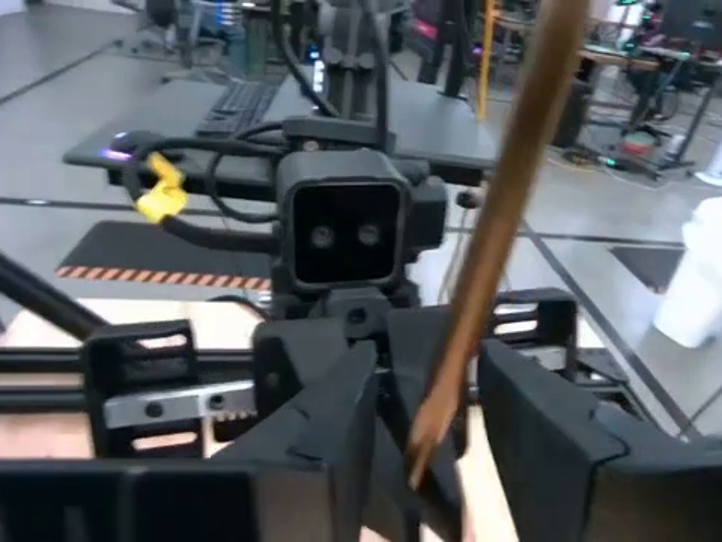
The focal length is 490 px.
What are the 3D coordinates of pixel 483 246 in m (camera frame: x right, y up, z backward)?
(0.015, 0.003, -0.059)

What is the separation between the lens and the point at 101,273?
202.0 cm

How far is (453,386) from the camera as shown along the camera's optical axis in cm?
8.2

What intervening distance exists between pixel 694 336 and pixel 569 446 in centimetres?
247.9

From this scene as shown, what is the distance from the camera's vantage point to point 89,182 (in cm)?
265.8

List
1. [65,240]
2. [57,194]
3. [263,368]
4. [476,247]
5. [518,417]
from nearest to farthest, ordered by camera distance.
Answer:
[476,247], [518,417], [263,368], [65,240], [57,194]

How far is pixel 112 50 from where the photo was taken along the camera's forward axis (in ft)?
16.106

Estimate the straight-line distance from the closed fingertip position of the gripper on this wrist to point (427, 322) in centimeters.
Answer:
5.8

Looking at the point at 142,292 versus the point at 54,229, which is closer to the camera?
the point at 142,292

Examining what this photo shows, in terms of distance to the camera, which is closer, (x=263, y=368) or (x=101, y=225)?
(x=263, y=368)

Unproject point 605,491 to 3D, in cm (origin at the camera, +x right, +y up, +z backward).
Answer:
(3.1, -2.8, -6.0)

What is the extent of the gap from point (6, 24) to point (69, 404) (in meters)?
6.419

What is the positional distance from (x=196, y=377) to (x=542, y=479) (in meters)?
0.135

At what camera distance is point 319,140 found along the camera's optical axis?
253 millimetres

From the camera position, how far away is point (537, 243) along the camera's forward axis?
2.753 meters

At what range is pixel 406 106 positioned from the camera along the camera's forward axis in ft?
3.538

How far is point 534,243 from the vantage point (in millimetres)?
2748

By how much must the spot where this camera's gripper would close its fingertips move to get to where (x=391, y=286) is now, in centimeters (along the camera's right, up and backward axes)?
(-0.4, 1.3, -8.9)

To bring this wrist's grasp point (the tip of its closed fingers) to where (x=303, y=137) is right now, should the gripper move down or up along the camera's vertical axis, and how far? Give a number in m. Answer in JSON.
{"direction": "up", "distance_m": 0.088}

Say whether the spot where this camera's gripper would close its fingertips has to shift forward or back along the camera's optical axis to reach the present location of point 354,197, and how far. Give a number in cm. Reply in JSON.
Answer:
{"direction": "forward", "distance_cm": 7.2}

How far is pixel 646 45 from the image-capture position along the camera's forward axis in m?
3.791

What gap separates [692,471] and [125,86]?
4744mm

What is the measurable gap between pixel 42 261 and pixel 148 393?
2246 mm

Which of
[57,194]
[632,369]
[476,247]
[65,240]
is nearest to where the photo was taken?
[476,247]

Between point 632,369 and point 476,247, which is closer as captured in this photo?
point 476,247

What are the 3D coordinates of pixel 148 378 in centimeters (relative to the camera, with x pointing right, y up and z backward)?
(-7.3, -3.7, -17.3)

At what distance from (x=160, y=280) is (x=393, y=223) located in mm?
2013
